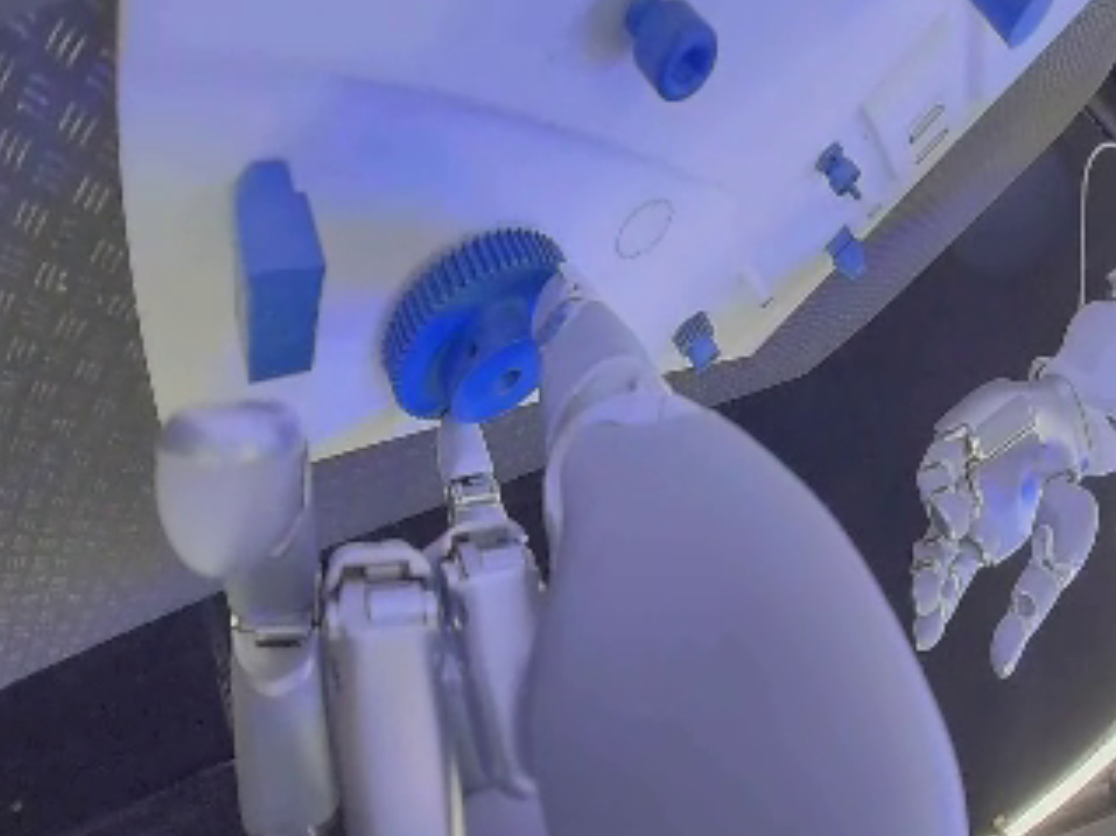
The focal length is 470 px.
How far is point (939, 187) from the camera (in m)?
0.309
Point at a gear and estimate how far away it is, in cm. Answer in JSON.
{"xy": [470, 323], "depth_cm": 11.9}
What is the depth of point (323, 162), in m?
0.072
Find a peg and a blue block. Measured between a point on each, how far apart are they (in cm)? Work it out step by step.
Peg: at (673, 43), depth: about 6.3 cm
Blue block: at (281, 267), depth: about 5.9 cm
Offset in the image plane: about 6.8 cm
Depth offset = 6.3 - 5.9 = 0.4 cm
Total distance = sqrt(offset in the image plane^2 + depth offset^2) = sqrt(6.8^2 + 0.4^2) = 6.8 cm
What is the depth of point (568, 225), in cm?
13.2
